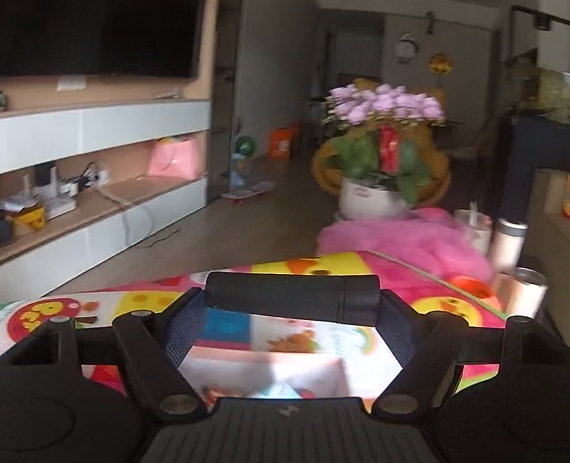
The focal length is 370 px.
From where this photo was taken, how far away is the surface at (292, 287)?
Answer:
0.13 m
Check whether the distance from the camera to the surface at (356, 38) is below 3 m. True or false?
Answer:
false
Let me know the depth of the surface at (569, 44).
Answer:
2.34 m
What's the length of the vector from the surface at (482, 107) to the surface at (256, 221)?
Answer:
3.97 m
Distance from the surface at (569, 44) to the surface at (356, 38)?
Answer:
3.46 m
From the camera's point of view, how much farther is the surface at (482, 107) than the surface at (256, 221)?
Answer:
2.12 m
